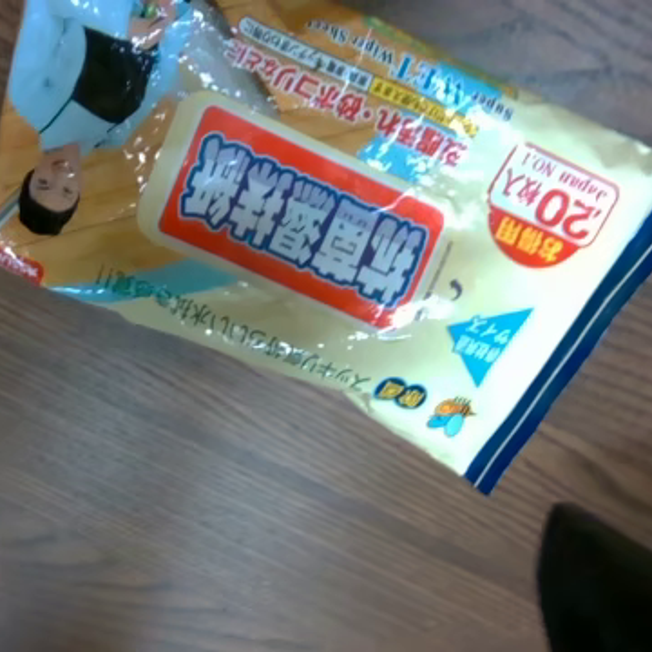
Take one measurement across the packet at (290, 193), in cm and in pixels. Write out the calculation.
True size ≈ 20.8 cm
Edge pixels: (11, 70), (602, 332)
Size in pixels = √((602 - 11)² + (332 - 70)²) = 646 px
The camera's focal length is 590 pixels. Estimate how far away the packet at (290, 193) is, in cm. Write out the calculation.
Depth = focal length · true size / size in pixels = 590 · 20.8 / 646 = 19.0 cm
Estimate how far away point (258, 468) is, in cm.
26.2
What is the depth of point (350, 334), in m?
0.192
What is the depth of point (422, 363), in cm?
19.7
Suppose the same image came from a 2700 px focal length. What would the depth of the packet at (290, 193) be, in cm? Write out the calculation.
Depth = focal length · true size / size in pixels = 2700 · 20.8 / 646 = 86.9 cm
